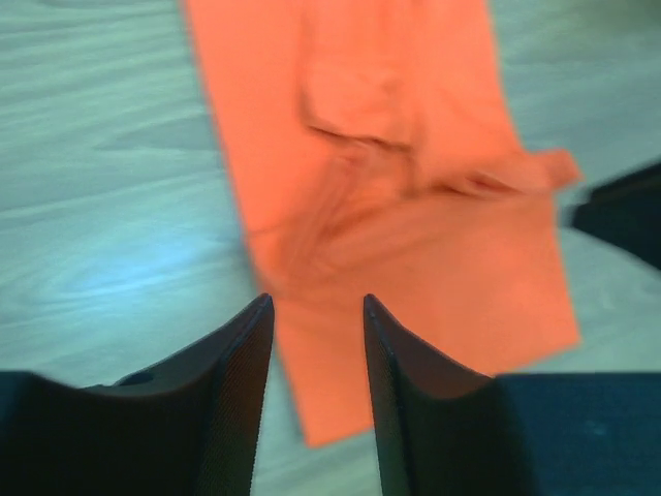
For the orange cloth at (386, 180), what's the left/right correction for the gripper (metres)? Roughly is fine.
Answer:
0.04 to the right
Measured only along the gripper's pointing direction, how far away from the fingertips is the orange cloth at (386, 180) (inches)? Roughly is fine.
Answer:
6
